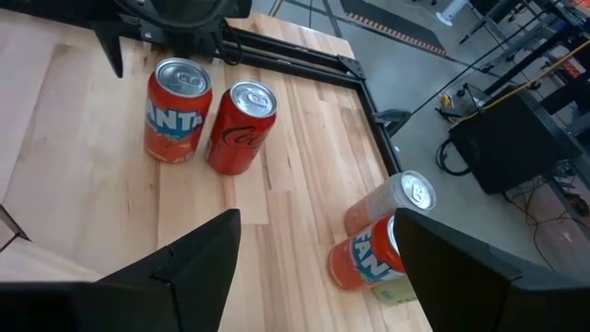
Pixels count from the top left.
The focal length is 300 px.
[request] Find the depth of point (395, 195). Give it in cm. Roughly is fine.
[reply] 36 centimeters.
[request] Point (197, 77) is how far from the camera (cm)? Roughly is fine.
[reply] 31 centimeters.
[request] Of point (488, 221) and point (230, 293), which one is farther from the camera?
[reply] Point (488, 221).
[request] Report the point-to-point distance between point (569, 116) and point (488, 221). Give it in cm. Roughly is fine.
[reply] 104 centimeters.
[request] What is the distance between point (325, 82) and point (230, 293), measured point to point (cm)? Roughly is fine.
[reply] 45 centimeters.
[request] From where this photo was taken, how far away is point (401, 23) (cm)? Roughly is fine.
[reply] 334 centimeters.
[request] Is the camera closer to point (325, 82) than to point (569, 116)? Answer yes or no.
[reply] Yes.
[request] From point (197, 77), how far is point (395, 195) (cm)? Roughly is fine.
[reply] 26 centimeters.
